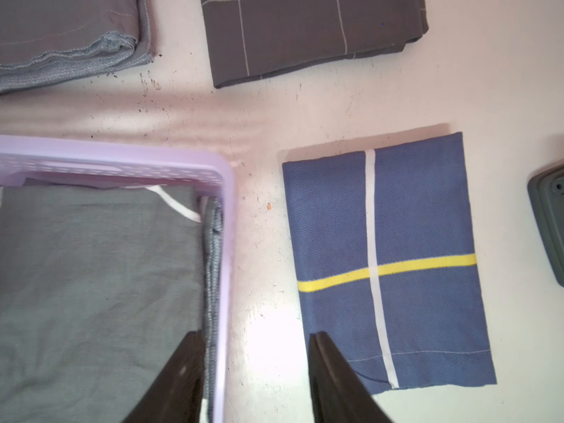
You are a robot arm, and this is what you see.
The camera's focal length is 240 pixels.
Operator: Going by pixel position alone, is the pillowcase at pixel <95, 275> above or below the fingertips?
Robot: In the image, the pillowcase at pixel <95, 275> is above the fingertips.
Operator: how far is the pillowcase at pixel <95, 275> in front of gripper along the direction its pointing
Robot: I'd say 0.089 m.
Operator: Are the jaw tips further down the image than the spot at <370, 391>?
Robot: No.
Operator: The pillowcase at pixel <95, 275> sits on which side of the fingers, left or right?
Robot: Left, that's it.
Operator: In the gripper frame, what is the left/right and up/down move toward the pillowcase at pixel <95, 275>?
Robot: You'd move 0.140 m to the left and 0.043 m down.
